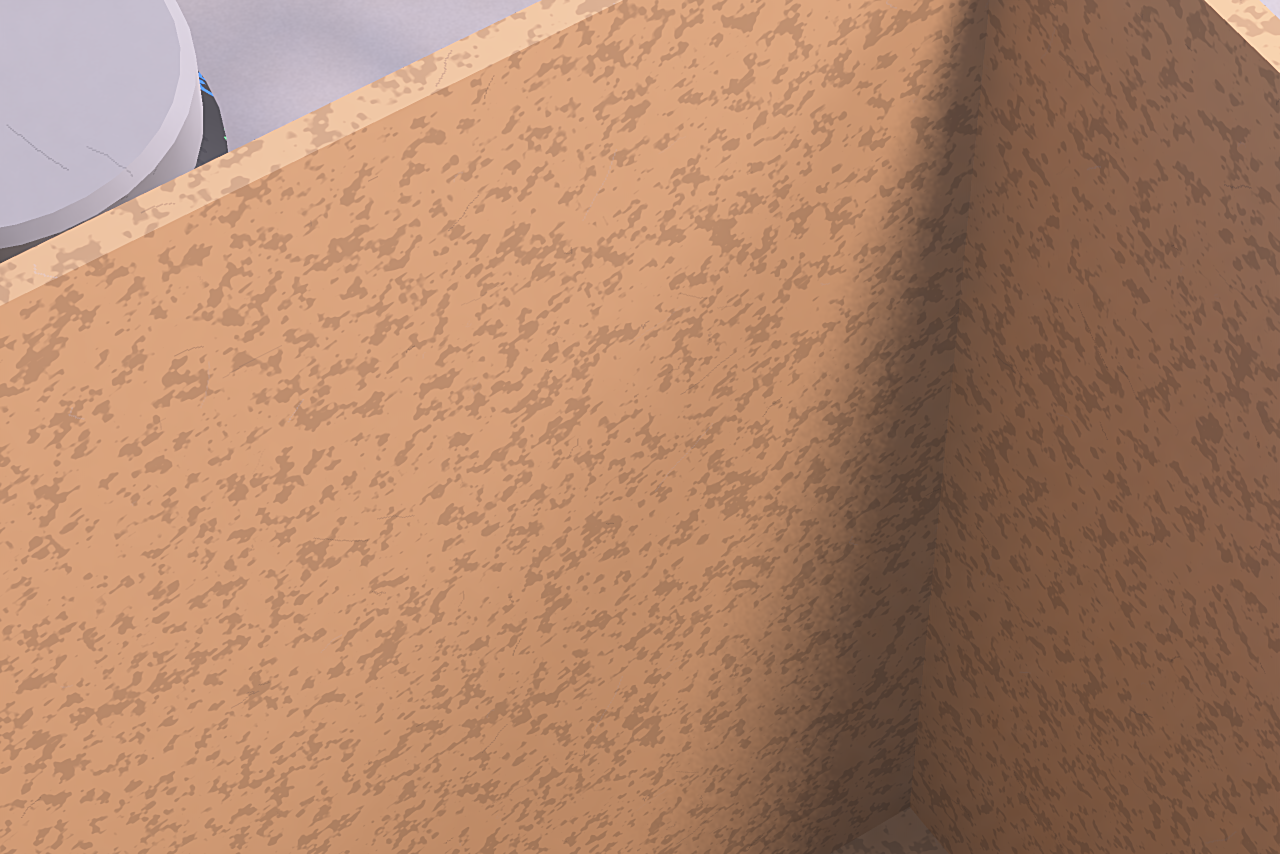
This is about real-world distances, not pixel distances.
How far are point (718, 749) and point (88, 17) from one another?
13.9 centimetres

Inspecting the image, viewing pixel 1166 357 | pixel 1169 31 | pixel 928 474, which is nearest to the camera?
pixel 1169 31

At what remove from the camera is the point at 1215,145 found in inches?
17.51

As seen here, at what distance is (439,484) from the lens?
47.9cm

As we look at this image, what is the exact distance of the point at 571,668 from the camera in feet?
1.736

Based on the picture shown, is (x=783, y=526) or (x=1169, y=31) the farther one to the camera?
(x=783, y=526)

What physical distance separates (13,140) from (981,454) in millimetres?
140

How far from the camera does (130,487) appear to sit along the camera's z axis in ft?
1.450

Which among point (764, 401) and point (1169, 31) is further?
point (764, 401)

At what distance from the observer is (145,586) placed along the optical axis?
0.457 meters

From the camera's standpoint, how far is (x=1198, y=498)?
19.23 inches

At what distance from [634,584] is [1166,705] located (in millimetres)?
73

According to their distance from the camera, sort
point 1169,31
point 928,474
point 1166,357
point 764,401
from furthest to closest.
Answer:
point 928,474, point 764,401, point 1166,357, point 1169,31

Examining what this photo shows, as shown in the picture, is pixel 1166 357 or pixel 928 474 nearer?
pixel 1166 357

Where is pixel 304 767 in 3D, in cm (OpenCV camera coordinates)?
(-4.3, 4.4, 50.6)

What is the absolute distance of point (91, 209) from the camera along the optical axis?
1.757 feet

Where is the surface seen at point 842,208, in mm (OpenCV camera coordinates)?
(25, -27, 489)

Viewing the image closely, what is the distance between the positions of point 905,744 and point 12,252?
163 millimetres

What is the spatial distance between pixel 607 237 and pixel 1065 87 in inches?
2.28

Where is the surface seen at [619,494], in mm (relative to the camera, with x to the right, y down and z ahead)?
(-3, 9, 505)

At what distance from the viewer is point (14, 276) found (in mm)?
409

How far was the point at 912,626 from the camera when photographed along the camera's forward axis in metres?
0.580

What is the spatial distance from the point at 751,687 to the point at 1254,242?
0.462ft
